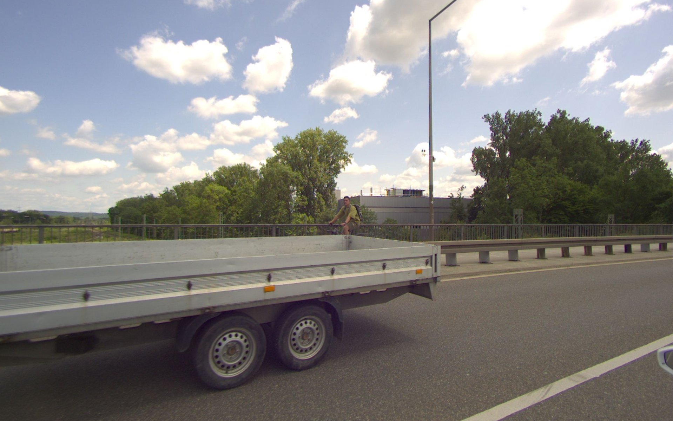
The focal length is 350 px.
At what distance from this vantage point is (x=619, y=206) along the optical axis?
51.7 m

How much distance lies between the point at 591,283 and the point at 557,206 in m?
56.0

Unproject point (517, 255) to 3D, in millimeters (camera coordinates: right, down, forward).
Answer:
(5909, 1399, 11193)

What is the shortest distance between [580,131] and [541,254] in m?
73.0

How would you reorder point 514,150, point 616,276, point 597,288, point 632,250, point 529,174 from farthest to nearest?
1. point 514,150
2. point 529,174
3. point 632,250
4. point 616,276
5. point 597,288

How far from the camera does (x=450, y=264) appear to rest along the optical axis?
4126mm

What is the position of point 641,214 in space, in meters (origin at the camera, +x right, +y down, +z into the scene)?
(44.01, 0.53, 49.46)

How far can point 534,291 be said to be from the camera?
6.51 m

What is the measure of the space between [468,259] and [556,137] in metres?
83.1

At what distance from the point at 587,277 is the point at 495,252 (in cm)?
406

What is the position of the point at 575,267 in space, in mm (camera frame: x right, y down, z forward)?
(6574, 1514, 9427)

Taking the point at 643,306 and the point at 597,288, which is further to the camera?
the point at 597,288

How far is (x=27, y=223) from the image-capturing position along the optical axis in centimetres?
691

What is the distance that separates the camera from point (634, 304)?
18.9 feet

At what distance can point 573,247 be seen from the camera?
1405 cm

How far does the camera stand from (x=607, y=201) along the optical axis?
52687 millimetres

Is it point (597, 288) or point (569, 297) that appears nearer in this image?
point (569, 297)

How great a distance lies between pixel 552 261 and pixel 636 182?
183ft

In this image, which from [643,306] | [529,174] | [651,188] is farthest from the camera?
[529,174]

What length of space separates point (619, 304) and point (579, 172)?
71569 mm

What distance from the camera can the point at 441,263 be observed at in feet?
13.2

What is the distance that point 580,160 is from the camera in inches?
2515
